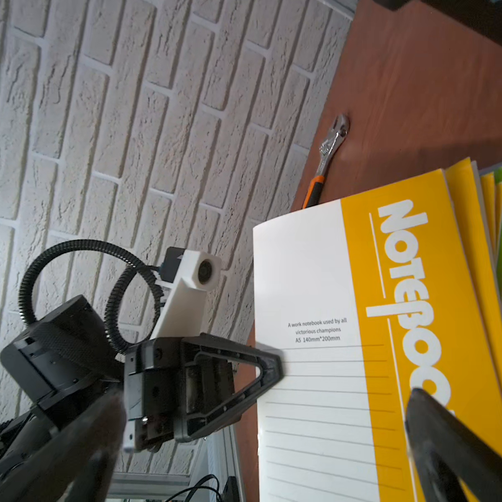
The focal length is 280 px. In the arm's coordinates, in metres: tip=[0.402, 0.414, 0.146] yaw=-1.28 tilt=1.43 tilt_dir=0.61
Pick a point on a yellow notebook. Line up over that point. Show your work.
Yellow notebook: pixel (369, 316)
Spot straight below the gripper: (501, 442)
Gap right in the picture ≈ -0.025 m
Gap up in the picture ≈ 0.066 m
Picture right, in the arm's axes = (cos(yaw), sin(yaw)) = (cos(-1.28), sin(-1.28)) = (0.287, -0.958)
Picture up, in the arm's axes = (-sin(yaw), cos(yaw)) = (0.958, 0.287)
Move = gap right * picture right + gap up * picture up = -0.025 * (0.287, -0.958) + 0.066 * (0.958, 0.287) = (0.056, 0.043) m
Target = tip + move = (0.402, 0.414) + (0.056, 0.043) = (0.458, 0.457) m
Distance to move = sqrt(0.056^2 + 0.043^2) = 0.071 m
Already lined up (within 0.02 m)? 0.071 >= 0.02, so no
